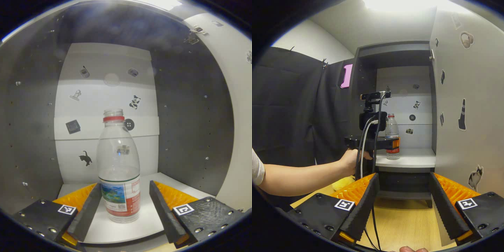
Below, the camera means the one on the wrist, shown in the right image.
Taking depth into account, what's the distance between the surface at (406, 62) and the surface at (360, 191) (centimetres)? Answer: Looks like 68.9 cm.
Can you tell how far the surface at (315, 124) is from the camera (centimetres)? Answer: 85.4 cm from the camera.
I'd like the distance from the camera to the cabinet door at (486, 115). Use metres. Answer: Approximately 0.087 m.
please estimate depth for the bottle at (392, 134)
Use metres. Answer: About 0.578 m.
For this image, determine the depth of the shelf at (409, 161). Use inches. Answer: The camera is 16.8 in from the shelf at (409, 161).
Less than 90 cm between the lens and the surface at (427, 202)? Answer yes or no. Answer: Yes
